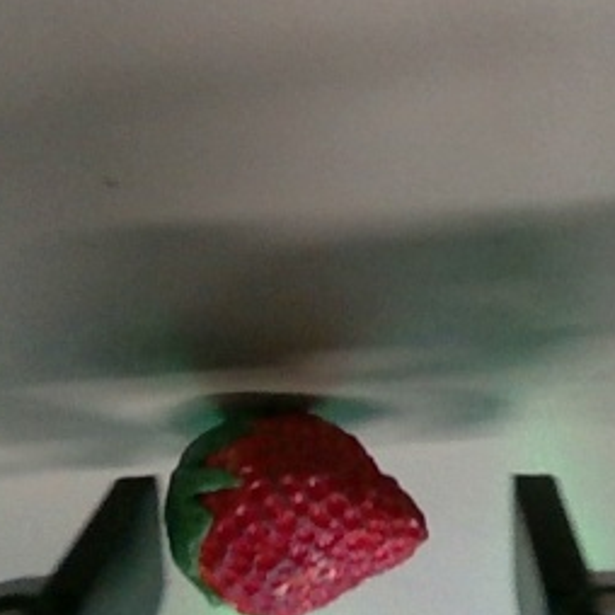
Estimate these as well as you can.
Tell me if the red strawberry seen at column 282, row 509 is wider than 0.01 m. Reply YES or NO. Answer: YES
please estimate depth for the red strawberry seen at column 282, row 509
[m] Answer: approx. 0.136 m
